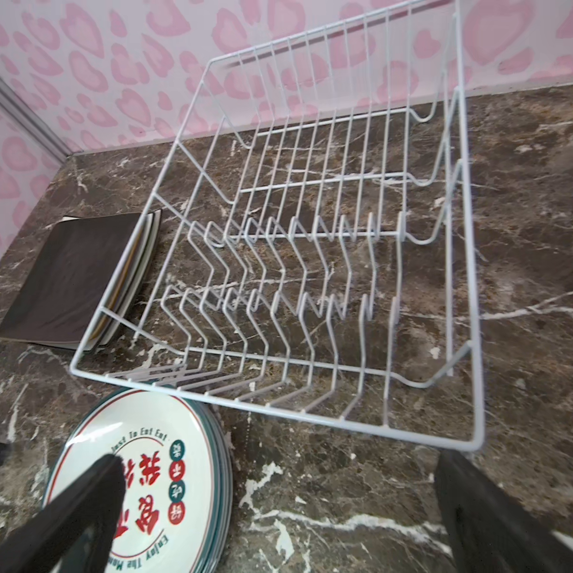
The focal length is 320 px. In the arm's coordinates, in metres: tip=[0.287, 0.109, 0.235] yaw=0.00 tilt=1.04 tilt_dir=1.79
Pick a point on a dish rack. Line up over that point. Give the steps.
Dish rack: at (316, 207)
Spot straight below the gripper: (366, 482)
Gap right in the picture ≈ -0.021 m
Gap up in the picture ≈ 0.299 m
Picture right, in the arm's axes = (cos(yaw), sin(yaw)) = (cos(0.00), sin(0.00)) = (1.000, 0.000)
Picture up, in the arm's axes = (-sin(yaw), cos(yaw)) = (0.000, 1.000)
Move = gap right × picture right + gap up × picture up = -0.021 × (1.000, 0.000) + 0.299 × (0.000, 1.000) = (-0.021, 0.299) m
New position = tip + move = (0.287, 0.109) + (-0.021, 0.299) = (0.266, 0.408) m
Distance to move = √((-0.021)² + 0.299²) = 0.300 m
Lined up to begin with (within 0.02 m)? 0.300 ≥ 0.02, so no
